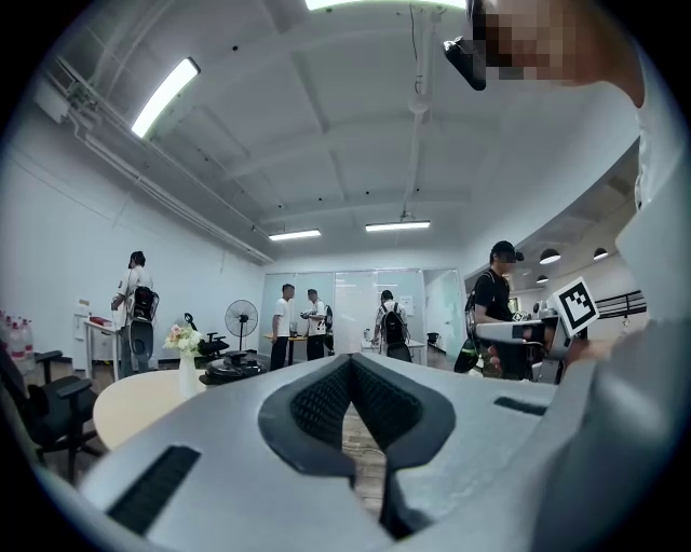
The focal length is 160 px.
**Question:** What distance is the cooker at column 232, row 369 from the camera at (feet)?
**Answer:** 1.6

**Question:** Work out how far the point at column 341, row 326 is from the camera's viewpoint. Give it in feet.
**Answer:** 13.3

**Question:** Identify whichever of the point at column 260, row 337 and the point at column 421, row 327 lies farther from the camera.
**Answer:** point at column 260, row 337

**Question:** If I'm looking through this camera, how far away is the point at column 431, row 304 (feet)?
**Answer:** 13.1

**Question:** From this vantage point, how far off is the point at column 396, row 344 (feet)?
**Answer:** 6.7

